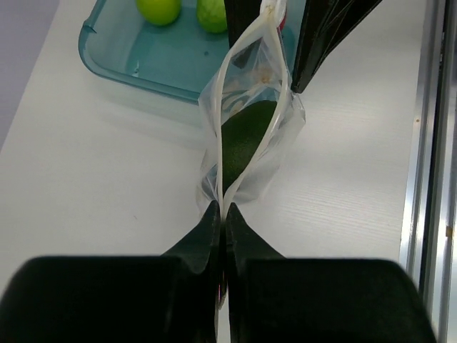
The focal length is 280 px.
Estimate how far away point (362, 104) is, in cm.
43.2
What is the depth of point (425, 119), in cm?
41.3
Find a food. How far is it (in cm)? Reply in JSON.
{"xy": [159, 12], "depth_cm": 47.8}
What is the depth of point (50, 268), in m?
0.032
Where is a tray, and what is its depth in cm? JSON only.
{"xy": [172, 60], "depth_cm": 50.4}
